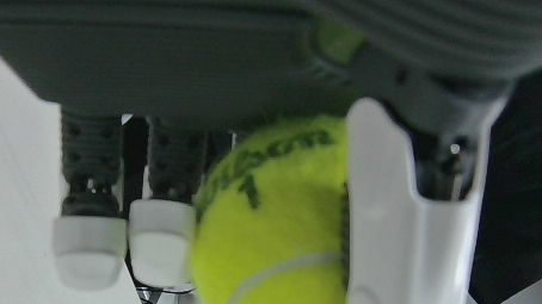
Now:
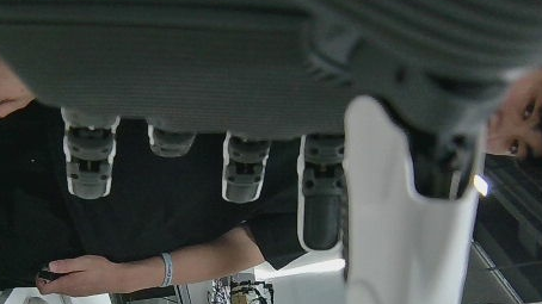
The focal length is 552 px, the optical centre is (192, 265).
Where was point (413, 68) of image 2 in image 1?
on the gripper
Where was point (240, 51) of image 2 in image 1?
on the gripper
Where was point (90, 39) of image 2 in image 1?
on the gripper
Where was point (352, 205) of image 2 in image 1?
on the gripper
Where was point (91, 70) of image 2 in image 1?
on the gripper
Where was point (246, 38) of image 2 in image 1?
on the gripper
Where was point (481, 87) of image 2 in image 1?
on the gripper
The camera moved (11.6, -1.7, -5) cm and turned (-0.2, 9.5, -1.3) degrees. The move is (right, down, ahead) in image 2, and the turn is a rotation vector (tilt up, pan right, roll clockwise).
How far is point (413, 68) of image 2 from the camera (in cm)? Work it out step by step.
Same point in image 1: it moves with the camera, so can't triangulate
Depth: about 7.5 cm
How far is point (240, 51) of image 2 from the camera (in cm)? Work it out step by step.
Same point in image 1: it moves with the camera, so can't triangulate
Depth: about 8.3 cm
